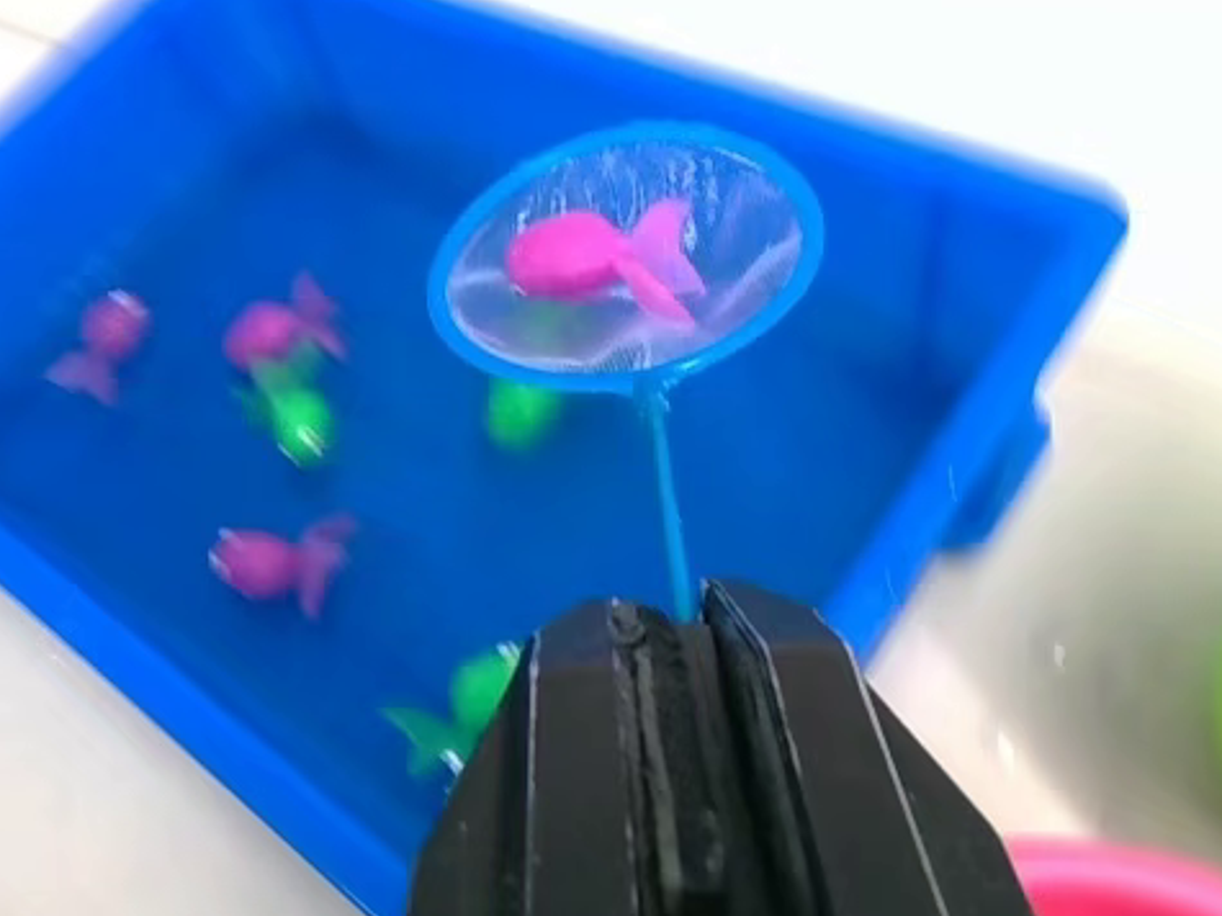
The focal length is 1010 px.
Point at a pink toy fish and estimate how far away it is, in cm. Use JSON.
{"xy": [569, 256], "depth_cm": 19.5}
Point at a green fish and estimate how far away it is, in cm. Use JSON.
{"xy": [443, 739], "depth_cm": 22.8}
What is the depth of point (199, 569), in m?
0.271
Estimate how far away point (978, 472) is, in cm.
19.2
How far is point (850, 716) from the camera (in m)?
0.067
